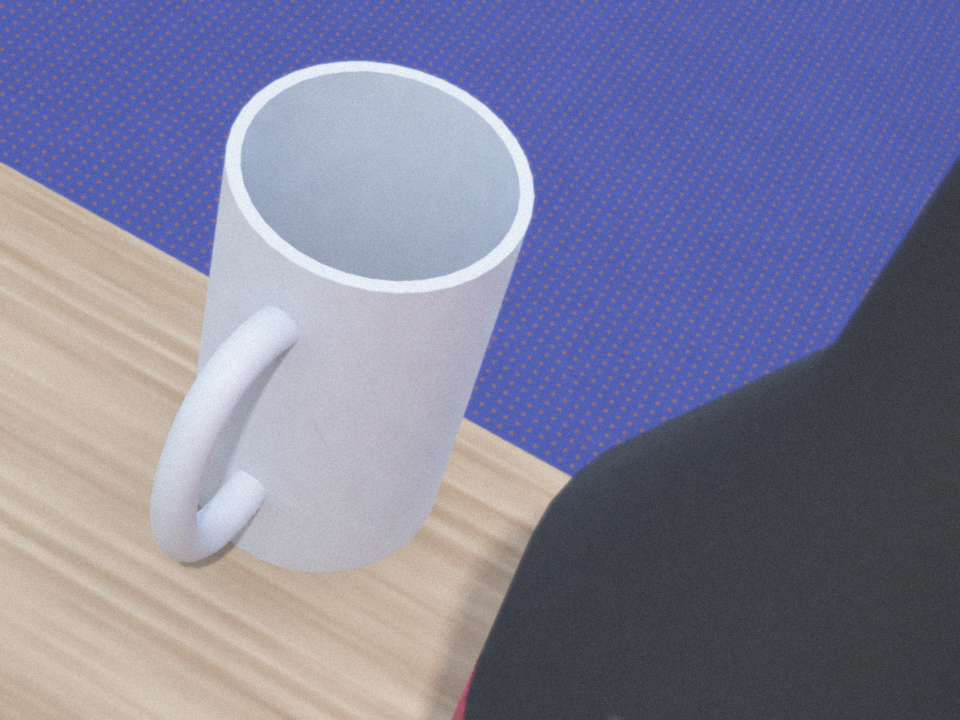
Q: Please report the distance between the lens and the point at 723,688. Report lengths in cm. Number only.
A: 20.4
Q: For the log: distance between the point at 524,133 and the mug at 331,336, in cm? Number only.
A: 140.6
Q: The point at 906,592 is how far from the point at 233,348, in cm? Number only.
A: 19.7
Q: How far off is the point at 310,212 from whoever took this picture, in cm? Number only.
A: 43.0
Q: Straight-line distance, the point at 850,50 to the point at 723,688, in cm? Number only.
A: 181.2
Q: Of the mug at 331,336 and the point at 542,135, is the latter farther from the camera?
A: yes
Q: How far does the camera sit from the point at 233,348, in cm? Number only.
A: 36.1
